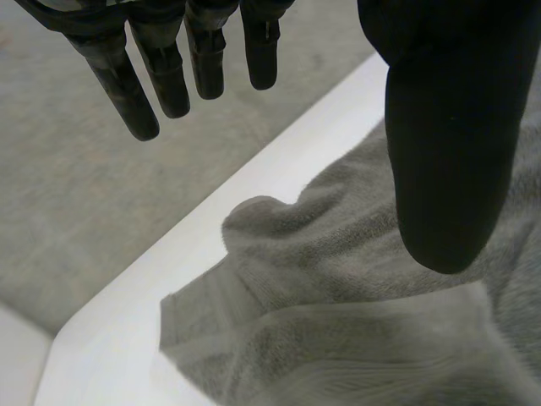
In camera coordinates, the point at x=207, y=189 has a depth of 0.69 m.
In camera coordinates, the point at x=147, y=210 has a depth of 0.65 m.
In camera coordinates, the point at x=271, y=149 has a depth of 0.68 m.
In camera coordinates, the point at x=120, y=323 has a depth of 0.50 m.
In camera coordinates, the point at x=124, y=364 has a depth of 0.41 m.
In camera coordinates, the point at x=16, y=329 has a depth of 0.56 m.
